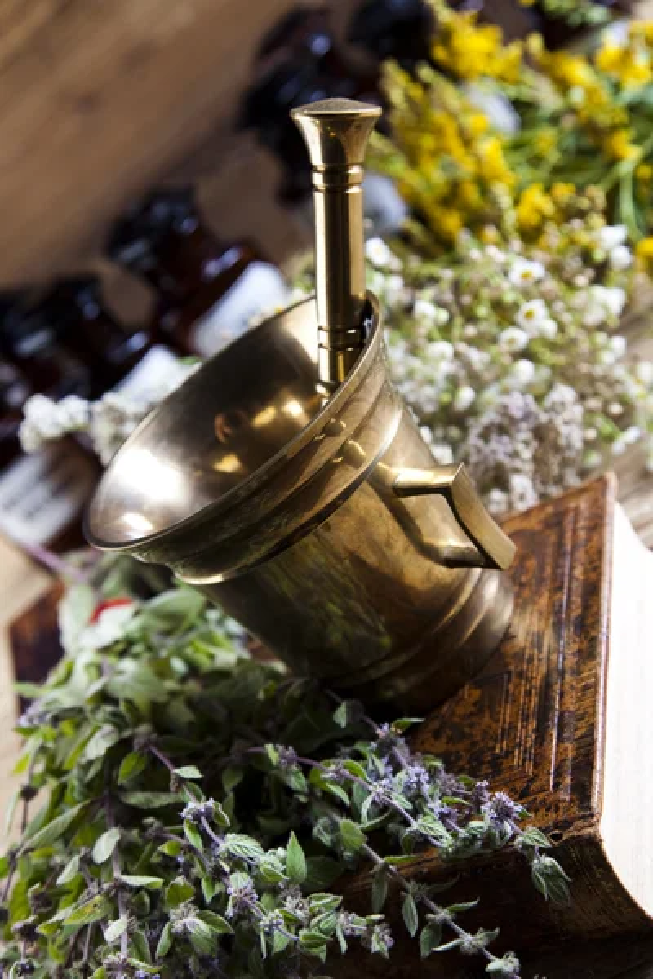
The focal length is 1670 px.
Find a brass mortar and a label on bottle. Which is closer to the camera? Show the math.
Brass mortar: pixel (317, 506), depth ≈ 50.3 cm
Label on bottle: pixel (240, 307), depth ≈ 80.5 cm
Comparison: 50.3 < 80.5
Answer: brass mortar
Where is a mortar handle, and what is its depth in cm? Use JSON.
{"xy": [461, 509], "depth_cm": 51.3}
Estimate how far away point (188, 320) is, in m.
0.834
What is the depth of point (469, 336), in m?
0.698
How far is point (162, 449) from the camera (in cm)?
57.0
